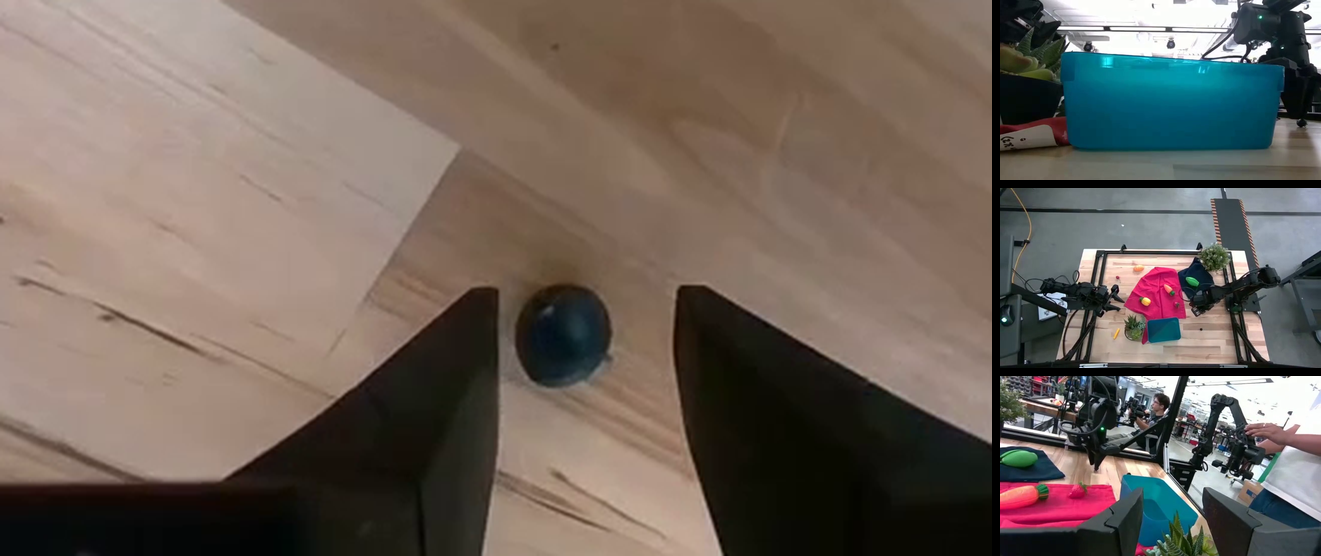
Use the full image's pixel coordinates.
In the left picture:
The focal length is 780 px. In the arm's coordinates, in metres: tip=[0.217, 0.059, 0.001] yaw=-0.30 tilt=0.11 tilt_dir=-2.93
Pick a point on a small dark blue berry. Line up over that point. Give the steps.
Small dark blue berry: at (564, 334)
Spot straight below the gripper: (598, 264)
Offset right in the image ≈ -0.004 m
Offset up in the image ≈ -0.007 m
Image right, in the arm's axes = (cos(yaw), sin(yaw)) = (cos(-0.30), sin(-0.30)) = (0.955, -0.296)
Image up, in the arm's axes = (-sin(yaw), cos(yaw)) = (0.296, 0.955)
Move = offset right × image right + offset up × image up = -0.004 × (0.955, -0.296) + (-0.007) × (0.296, 0.955) = (-0.006, -0.006) m
Goal = tip + move = (0.217, 0.059) + (-0.006, -0.006) = (0.211, 0.053) m
Length of the move = √((-0.006)² + (-0.006)²) = 0.008 m
Lined up to begin with (within 0.02 m)? 0.008 < 0.02, so yes
